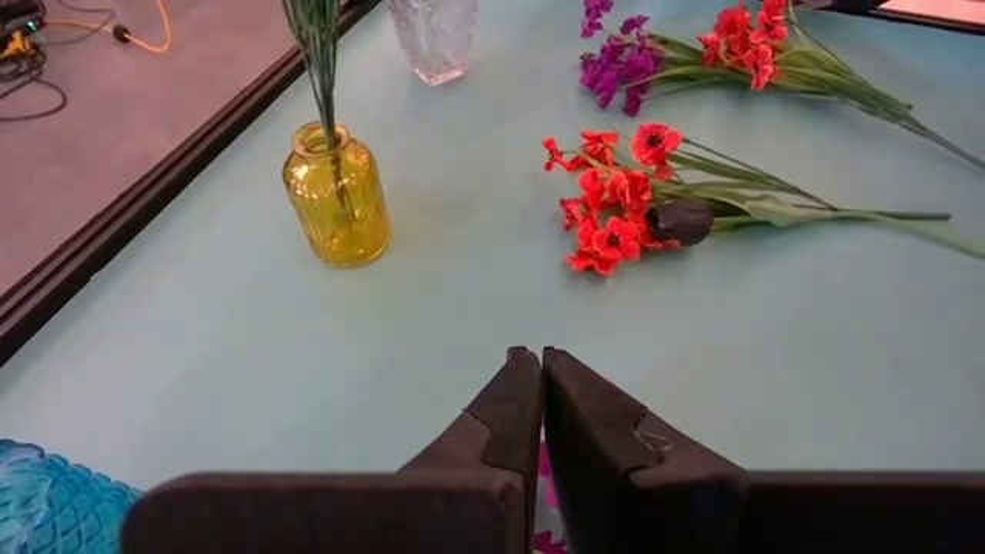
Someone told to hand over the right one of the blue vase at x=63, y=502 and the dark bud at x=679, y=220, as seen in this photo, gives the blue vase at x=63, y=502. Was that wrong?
Yes
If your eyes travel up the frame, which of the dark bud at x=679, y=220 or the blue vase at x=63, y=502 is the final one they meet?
The dark bud
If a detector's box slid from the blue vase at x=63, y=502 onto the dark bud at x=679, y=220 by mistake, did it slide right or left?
Right
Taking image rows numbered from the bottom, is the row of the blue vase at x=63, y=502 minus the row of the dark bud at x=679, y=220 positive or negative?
Negative
